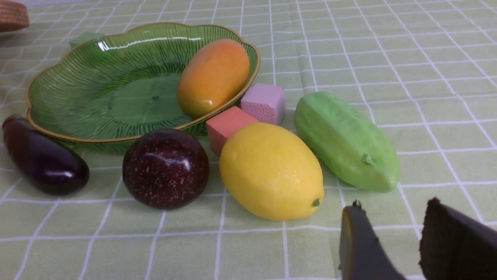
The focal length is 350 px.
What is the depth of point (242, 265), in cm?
25.5
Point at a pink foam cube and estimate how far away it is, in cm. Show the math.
Location: (264, 103)
Edge pixels: (242, 97), (285, 107)
Span in pixels = √((285 − 242)² + (107 − 97)²) = 44 px
True span ≈ 4.7 cm
Depth = focal length × true span / span in pixels = 350 × 4.7 / 44 = 37.4 cm
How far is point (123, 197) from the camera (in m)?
0.312
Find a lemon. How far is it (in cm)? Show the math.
Location: (272, 170)
Edge pixels: (232, 134), (312, 214)
Span in pixels = √((312 − 232)² + (214 − 134)²) = 113 px
True span ≈ 8.8 cm
Depth = focal length × true span / span in pixels = 350 × 8.8 / 113 = 27.3 cm
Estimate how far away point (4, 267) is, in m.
0.266
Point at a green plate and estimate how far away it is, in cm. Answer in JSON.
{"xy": [77, 97], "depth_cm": 41.5}
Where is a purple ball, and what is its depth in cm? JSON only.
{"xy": [164, 167], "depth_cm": 27.0}
